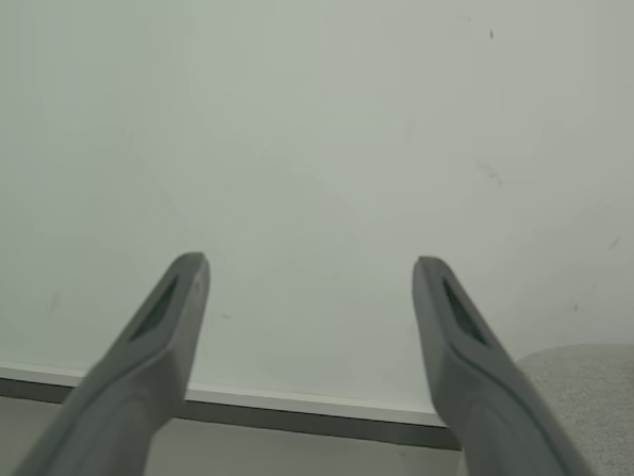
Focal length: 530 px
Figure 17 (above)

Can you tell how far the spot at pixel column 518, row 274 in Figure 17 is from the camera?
68.0 cm.
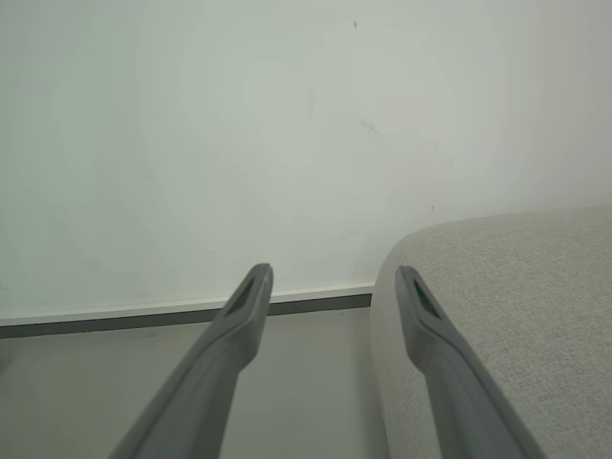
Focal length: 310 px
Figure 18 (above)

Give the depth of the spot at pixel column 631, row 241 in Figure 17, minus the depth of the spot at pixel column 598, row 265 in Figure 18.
38.7 cm.
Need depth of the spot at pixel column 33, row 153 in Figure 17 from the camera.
72.0 cm.
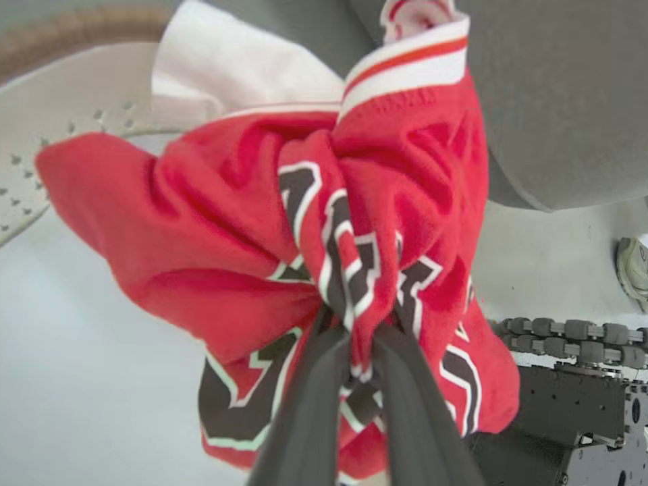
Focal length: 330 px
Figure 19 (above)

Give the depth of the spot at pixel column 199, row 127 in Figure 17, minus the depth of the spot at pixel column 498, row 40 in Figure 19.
44.4 cm.
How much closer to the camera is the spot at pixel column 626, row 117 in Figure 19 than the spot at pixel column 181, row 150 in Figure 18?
39.7 cm.
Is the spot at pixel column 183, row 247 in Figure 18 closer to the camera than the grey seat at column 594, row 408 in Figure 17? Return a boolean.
False
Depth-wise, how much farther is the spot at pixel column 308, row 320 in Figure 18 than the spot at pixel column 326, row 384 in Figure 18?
16.1 cm.
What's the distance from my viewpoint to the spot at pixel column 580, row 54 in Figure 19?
20.5 cm.
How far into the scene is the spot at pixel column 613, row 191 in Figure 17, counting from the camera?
62.3 cm.
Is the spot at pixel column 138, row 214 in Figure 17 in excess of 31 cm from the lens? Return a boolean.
True
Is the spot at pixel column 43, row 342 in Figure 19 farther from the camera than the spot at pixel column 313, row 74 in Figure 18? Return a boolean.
False
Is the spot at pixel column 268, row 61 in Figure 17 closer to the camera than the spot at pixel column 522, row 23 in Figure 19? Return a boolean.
False
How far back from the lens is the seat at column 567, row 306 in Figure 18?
22.7 cm.
